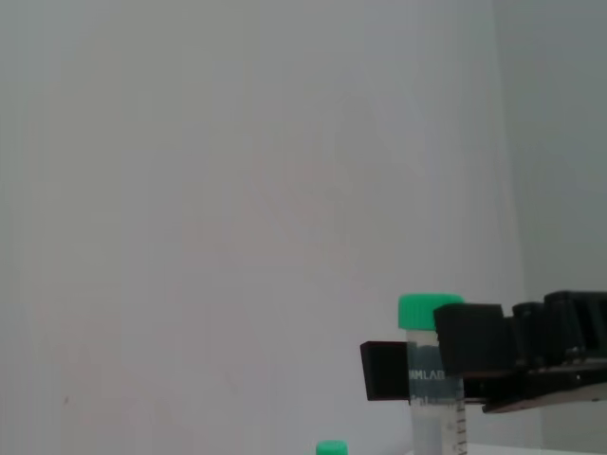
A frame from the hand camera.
Prompt: depth from camera for the surface at (561, 92)
Round it.
Response: The camera is 81cm from the surface at (561, 92).

Prompt: Can you tell how far the surface at (39, 188) is from the camera? Round it.
Response: Roughly 44cm from the viewpoint.

Prompt: camera distance: the surface at (92, 72) less than the surface at (327, 246)?
Response: Yes

Prompt: Is the surface at (232, 35) at less than 100cm from the camera?
Response: Yes

Prompt: Could you figure out which of the surface at (445, 144) and the surface at (36, 398) is farther away?
Response: The surface at (445, 144) is further.

Prompt: Estimate the distance that separates the surface at (561, 92) and the surface at (445, 144). Round it.
Response: Close to 18cm.

